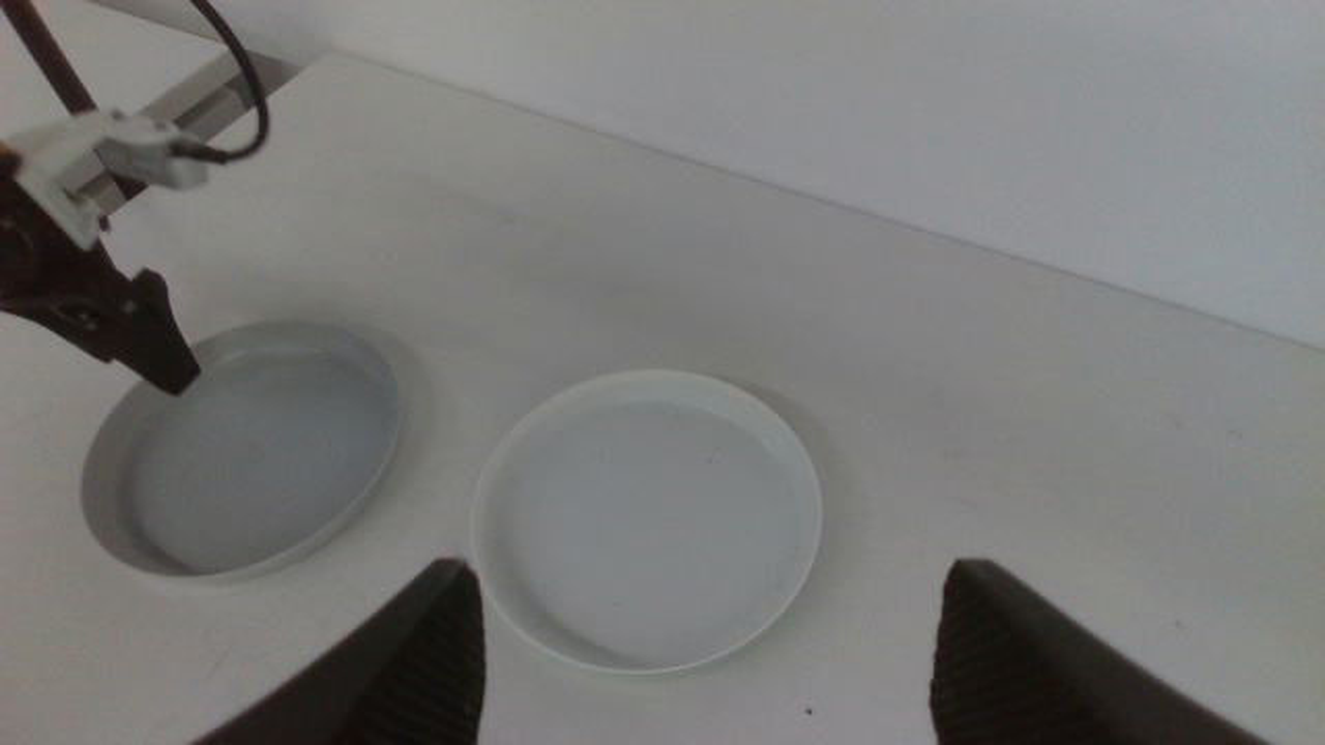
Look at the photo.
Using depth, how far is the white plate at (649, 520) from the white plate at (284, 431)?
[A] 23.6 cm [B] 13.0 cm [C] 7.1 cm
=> [A]
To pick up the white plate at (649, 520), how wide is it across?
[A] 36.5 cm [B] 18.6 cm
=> [B]
